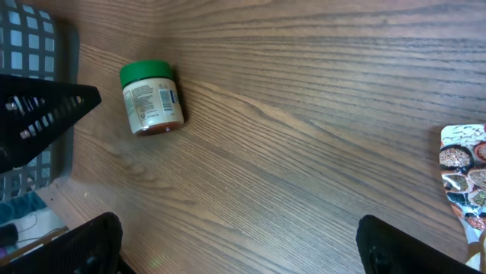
Suppose the fingertips of the gripper sit at the origin. Along the camera axes, x right, y up, z backward, where is the green-lidded jar, in millimeters?
=> (-102, 64, -196)
What translation, in millimeters, carries the fingertip point onto the green lid? Express it along the camera axes: x right, y up, z backward.
=> (-112, 116, -205)
